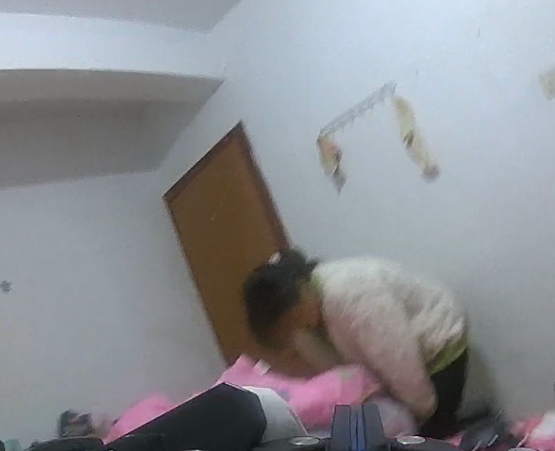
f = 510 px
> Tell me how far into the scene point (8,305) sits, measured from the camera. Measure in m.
2.36
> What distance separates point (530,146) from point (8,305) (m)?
2.47
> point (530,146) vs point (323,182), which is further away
point (323,182)
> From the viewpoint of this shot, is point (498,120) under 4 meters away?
Yes.
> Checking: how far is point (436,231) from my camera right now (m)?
1.96
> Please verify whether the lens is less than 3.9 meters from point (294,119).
Yes.
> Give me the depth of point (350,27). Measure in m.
2.16
